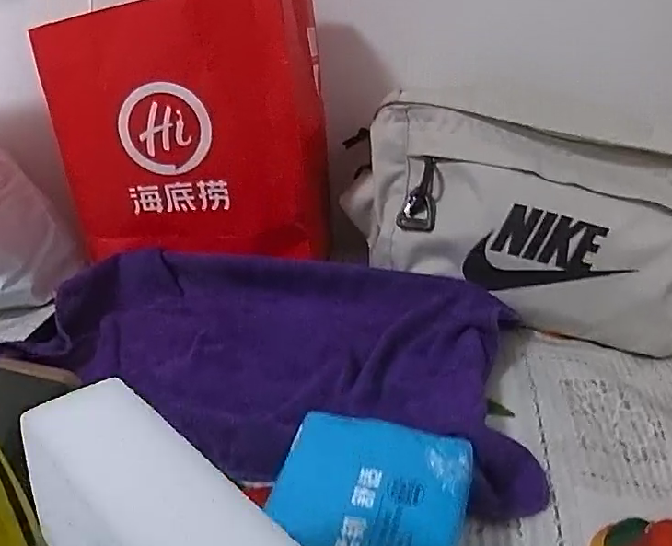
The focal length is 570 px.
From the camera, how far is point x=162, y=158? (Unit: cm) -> 47.3cm.
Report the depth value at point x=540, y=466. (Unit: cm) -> 32.0cm.
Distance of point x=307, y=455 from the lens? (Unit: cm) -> 25.4cm.
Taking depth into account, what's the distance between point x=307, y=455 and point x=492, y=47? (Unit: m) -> 0.468m.
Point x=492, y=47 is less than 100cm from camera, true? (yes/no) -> Yes.
